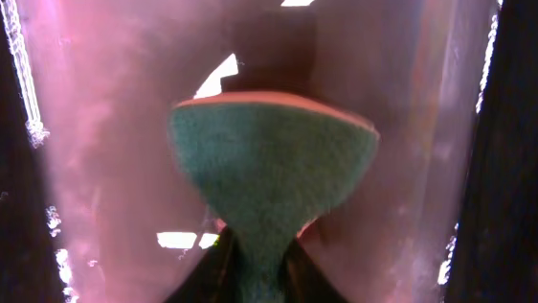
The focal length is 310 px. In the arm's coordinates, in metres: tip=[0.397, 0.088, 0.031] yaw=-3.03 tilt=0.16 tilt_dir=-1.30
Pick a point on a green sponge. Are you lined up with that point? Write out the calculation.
Green sponge: at (274, 152)
Where the gripper would land: (255, 243)
Error right in the image ~ 0.005 m
Error up in the image ~ 0.032 m
Image right, in the arm's axes = (cos(yaw), sin(yaw)) = (cos(-3.03), sin(-3.03)) = (-0.994, -0.111)
Image up, in the arm's axes = (-sin(yaw), cos(yaw)) = (0.111, -0.994)
Move = error right * image right + error up * image up = 0.005 * (-0.994, -0.111) + 0.032 * (0.111, -0.994) = (-0.001, -0.032) m
Goal = tip + move = (0.397, 0.088) + (-0.001, -0.032) = (0.396, 0.056) m
Distance to move = sqrt((-0.001)**2 + (-0.032)**2) = 0.032 m
Lined up (within 0.02 m)? 0.032 >= 0.02, so no
